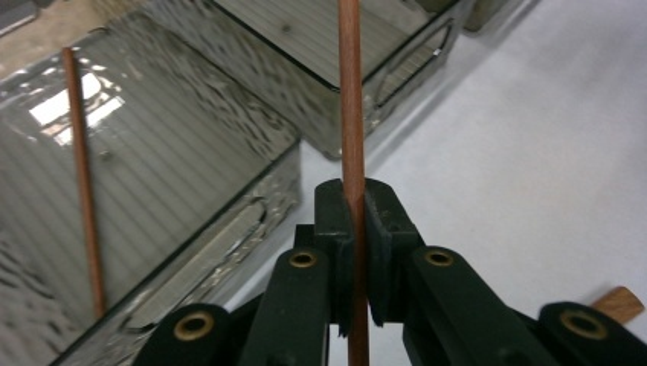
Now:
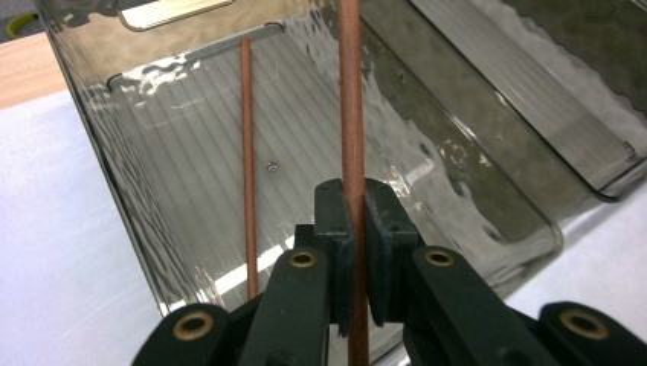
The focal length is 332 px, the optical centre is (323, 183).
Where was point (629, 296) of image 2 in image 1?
[447, 178]
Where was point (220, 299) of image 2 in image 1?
[65, 284]
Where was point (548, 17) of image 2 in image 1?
out of view
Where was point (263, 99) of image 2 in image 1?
[93, 100]
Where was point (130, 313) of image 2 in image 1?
out of view
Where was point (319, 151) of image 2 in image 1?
[152, 131]
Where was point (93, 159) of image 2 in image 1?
out of view
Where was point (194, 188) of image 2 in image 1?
[31, 195]
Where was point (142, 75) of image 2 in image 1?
out of view
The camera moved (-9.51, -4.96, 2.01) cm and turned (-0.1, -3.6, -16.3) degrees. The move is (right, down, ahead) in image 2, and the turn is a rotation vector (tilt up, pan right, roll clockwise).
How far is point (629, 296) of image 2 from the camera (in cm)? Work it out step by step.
Same point in image 1: (447, 178)
Lens distortion: small
Without the rotation = (447, 178) rotated by (0.1, 3.6, 16.3) degrees = (467, 216)
Disparity in x = 467 - 629 = -162 px
Pixels from centre = 467 - 323 = 144 px
Depth = (focal length × move right - pixels from centre × move ahead) / disparity = (332 × (-9.51) - 144 × 2.01) / (-162) = (-3157.32 - 289.44) / (-162) = -3446.76 / (-162) = 21.3 cm
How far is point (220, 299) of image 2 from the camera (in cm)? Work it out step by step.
Same point in image 1: (65, 284)
Lens distortion: small
Without the rotation = (65, 284) rotated by (0.1, 3.6, 16.3) degrees = (80, 209)
Disparity in x = 80 - 220 = -140 px
Pixels from centre = 80 - 323 = -243 px
Depth = (focal length × move right - pixels from centre × move ahead) / disparity = (332 × (-9.51) - (-243) × 2.01) / (-140) = (-3157.32 - (-488.43)) / (-140) = -2668.89 / (-140) = 19.1 cm
